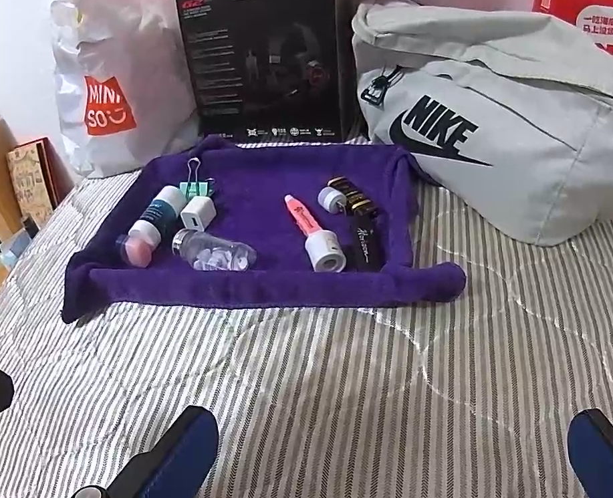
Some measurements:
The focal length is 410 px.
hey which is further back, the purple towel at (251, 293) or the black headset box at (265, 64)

black headset box

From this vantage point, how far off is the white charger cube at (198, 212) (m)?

0.428

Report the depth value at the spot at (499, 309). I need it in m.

0.314

